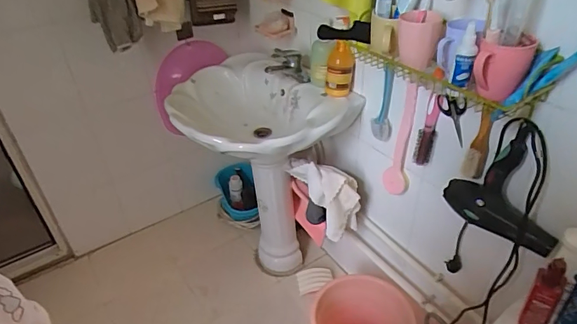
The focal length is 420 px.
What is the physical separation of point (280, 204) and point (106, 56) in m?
0.753

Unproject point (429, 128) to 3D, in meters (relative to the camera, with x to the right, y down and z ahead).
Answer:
(0.341, -0.081, 1.029)

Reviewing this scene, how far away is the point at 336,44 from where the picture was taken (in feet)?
3.620

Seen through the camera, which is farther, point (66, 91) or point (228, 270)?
point (228, 270)

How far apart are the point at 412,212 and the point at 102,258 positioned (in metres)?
1.316

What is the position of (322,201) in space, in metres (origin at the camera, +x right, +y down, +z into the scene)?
(0.103, 0.119, 1.273)

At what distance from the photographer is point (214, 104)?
4.388ft

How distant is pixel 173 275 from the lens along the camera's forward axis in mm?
1727

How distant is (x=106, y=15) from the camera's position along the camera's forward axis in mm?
1196

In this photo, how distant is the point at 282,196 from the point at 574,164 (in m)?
0.877

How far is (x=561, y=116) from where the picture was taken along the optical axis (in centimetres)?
79.8

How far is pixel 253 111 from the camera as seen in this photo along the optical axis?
134.4 centimetres

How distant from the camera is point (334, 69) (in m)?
1.158

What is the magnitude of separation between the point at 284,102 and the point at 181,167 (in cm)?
76.1

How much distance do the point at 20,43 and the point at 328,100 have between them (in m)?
0.976

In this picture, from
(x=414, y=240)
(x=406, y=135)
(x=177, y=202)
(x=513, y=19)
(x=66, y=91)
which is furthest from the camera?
(x=177, y=202)

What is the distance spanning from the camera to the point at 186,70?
1580 mm

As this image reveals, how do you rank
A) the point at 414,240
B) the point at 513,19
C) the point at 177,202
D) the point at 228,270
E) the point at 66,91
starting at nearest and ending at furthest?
the point at 513,19, the point at 414,240, the point at 66,91, the point at 228,270, the point at 177,202

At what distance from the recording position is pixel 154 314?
1.613 meters

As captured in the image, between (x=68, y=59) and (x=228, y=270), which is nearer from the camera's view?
(x=68, y=59)

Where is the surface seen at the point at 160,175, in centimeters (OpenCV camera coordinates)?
(-55.4, 5.9, 181.5)

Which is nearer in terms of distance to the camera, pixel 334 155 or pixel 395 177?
pixel 395 177

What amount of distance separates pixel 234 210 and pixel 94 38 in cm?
90.0
